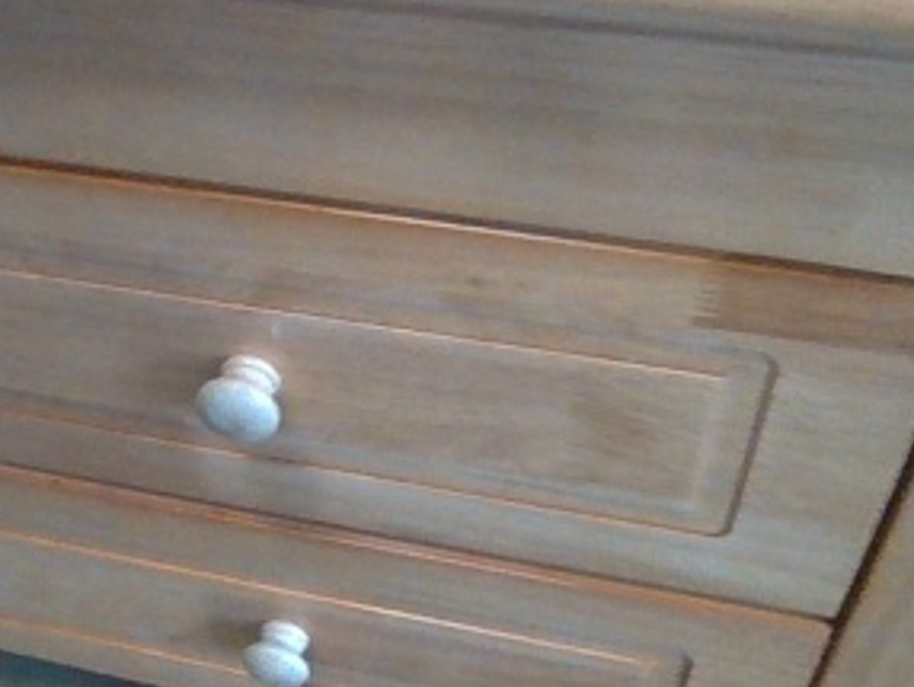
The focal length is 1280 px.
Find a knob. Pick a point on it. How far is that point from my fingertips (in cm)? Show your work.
Where the fingertips would meet: pixel (413, 578), depth ~ 10.0 cm
Knob: pixel (241, 407), depth ~ 36.8 cm
Ahead = object depth - fingertip depth = 36.8 - 10.0 = 26.8 cm
Right of the fingertips ~ -2.9 cm
Down from the fingertips ~ 1.0 cm
Total distance = sqrt(ahead**2 + right**2 + down**2) = sqrt(26.8**2 + (-2.9)**2 + 1.0**2) = 27.0 cm
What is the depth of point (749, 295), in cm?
31.2
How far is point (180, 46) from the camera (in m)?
0.30
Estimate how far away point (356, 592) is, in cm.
45.7
